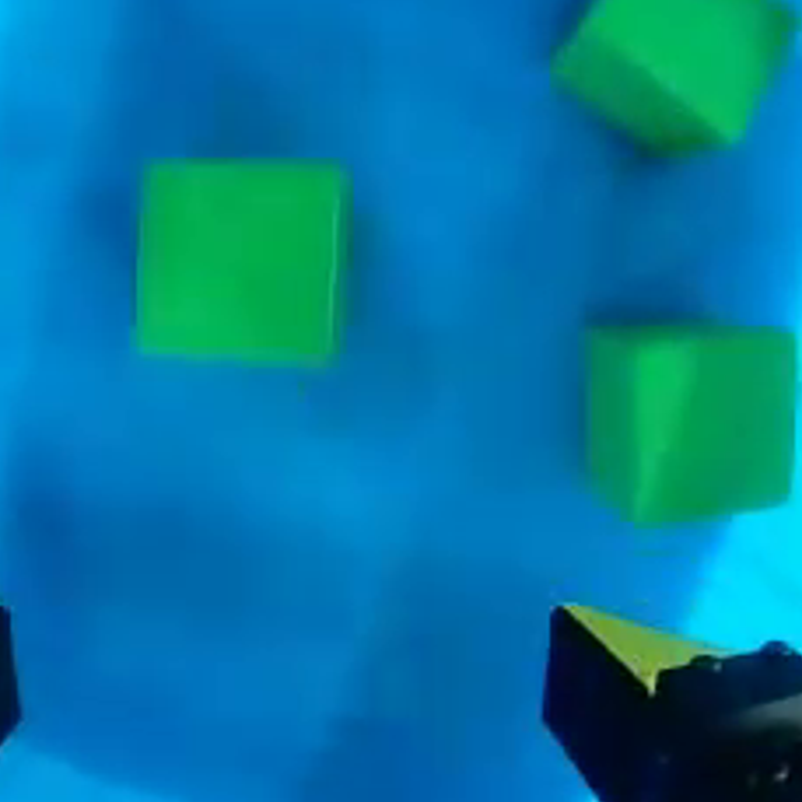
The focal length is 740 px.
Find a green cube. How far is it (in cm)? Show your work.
Position in the image: (239, 257)
Endpoints: (141, 262), (341, 262)
Span in pixels = 341 - 141 = 200 px
Physical span: about 2.9 cm
Distance = focal length * physical span / span in pixels = 740 * 2.9 / 200 = 10.7 cm
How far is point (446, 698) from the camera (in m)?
0.143
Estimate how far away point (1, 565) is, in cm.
14.8
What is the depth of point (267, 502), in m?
0.141
